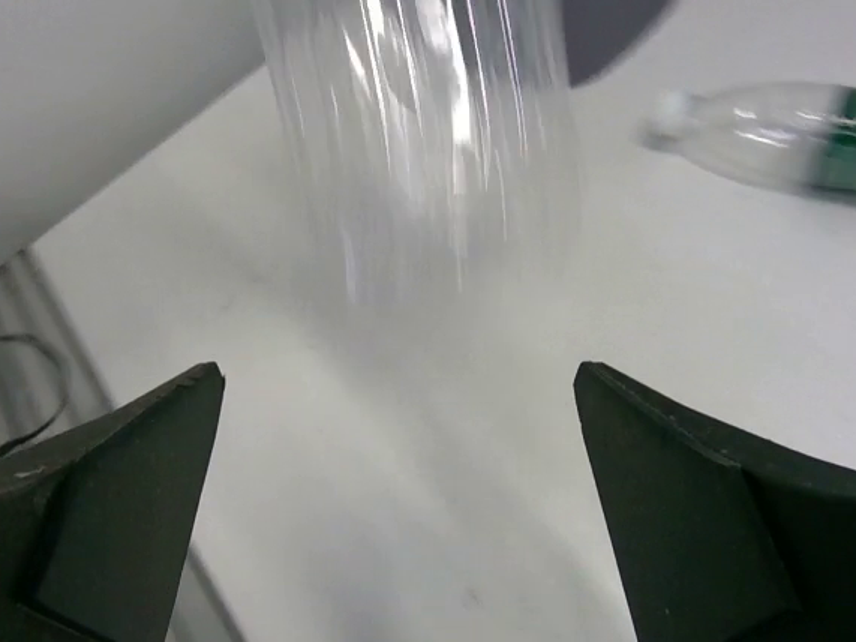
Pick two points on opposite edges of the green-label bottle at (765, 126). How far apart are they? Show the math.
True size ≈ 7.0 cm
Edge pixels: (756, 187), (773, 83)
Apparent size = √((773 − 756)² + (187 − 83)²) = 105 px
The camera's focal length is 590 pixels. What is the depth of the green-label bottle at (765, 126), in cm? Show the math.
Distance from the camera = focal length × true size ÷ apparent size = 590 × 7.0 ÷ 105 = 39.3 cm
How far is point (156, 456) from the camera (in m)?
0.111
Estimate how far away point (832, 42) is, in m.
0.469
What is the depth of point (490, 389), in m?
0.388
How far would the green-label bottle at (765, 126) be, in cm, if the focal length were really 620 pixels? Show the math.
Distance from the camera = focal length × true size ÷ apparent size = 620 × 7.0 ÷ 105 = 41.3 cm
